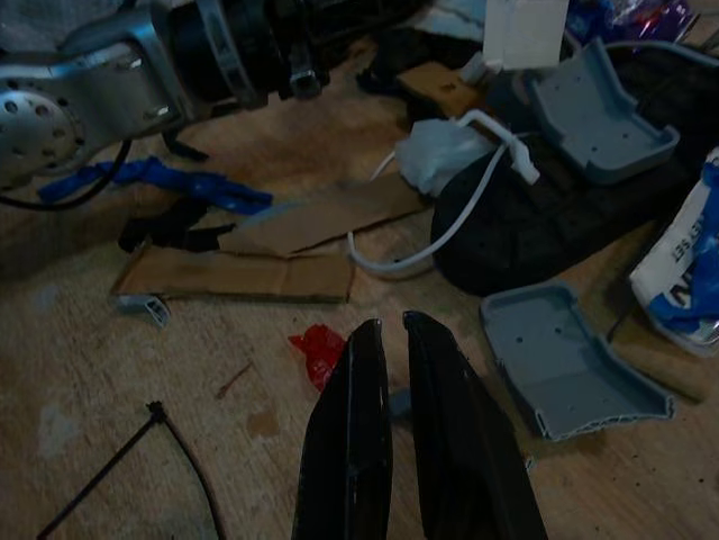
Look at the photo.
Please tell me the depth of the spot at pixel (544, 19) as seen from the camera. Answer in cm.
Approximately 21.8 cm.
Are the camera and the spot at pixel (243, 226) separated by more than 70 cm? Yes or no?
No.
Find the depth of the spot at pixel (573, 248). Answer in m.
Approximately 0.226 m.
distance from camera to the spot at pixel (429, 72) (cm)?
Approximately 37.8 cm.
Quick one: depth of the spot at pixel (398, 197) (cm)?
Approximately 29.1 cm.
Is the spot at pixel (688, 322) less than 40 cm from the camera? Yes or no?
Yes.
